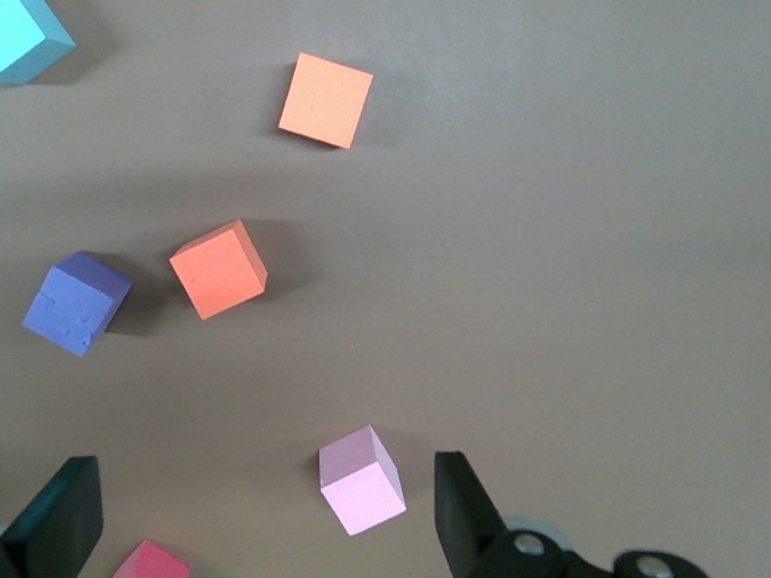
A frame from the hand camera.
[request] Suppose a toy car drives from the purple block at [78, 299] straight to the photo's right side. Does it have to cross the middle of the photo?
[A] yes
[B] no
[reply] [A]
[request] Sliding a ruler held flat across the picture from its bottom edge upward, which of the pink block at [359, 486] or the orange block at [327, 96] does the ruler reach first?
[A] the orange block
[B] the pink block
[reply] [B]
[request] If this photo were flipped left-to-right, would the purple block at [78, 299] be to the right or left of the orange block at [327, 96]?
[A] right
[B] left
[reply] [A]
